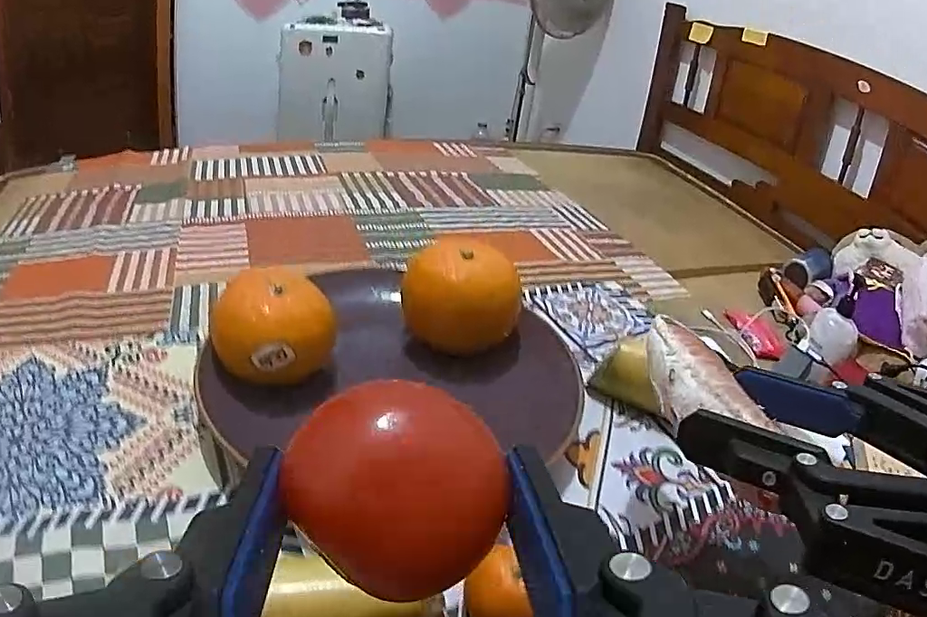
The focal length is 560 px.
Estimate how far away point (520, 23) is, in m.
2.08
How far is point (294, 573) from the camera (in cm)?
16.4
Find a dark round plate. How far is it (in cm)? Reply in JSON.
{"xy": [525, 385], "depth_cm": 28.8}
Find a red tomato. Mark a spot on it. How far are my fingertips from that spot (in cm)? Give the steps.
Where the fingertips would meet: at (398, 463), depth ≈ 13.1 cm
Red tomato: at (395, 479), depth ≈ 10.0 cm
Ahead = object depth - fingertip depth = 10.0 - 13.1 = -3.1 cm
Right of the fingertips ≈ -0.1 cm
Down from the fingertips ≈ -0.5 cm
Total distance = √(ahead² + right² + down²) = √((-3.1)² + (-0.1)² + (-0.5)²) = 3.1 cm
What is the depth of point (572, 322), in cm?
37.3
